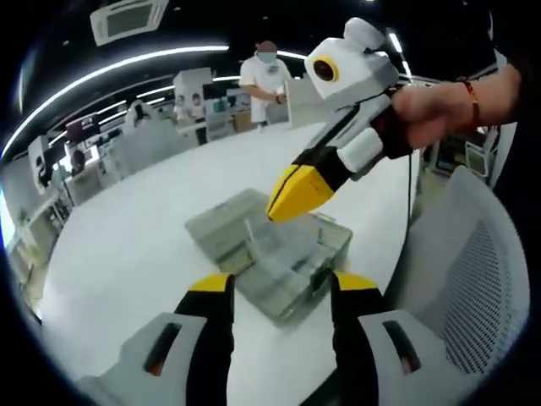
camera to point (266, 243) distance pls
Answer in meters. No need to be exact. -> 0.28 m
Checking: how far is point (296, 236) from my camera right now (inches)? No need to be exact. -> 12 in
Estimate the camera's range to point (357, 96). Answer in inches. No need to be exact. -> 5 in
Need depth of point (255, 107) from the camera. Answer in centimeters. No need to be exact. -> 148 cm
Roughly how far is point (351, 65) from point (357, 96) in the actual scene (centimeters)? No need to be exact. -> 3 cm
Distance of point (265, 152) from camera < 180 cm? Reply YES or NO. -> YES
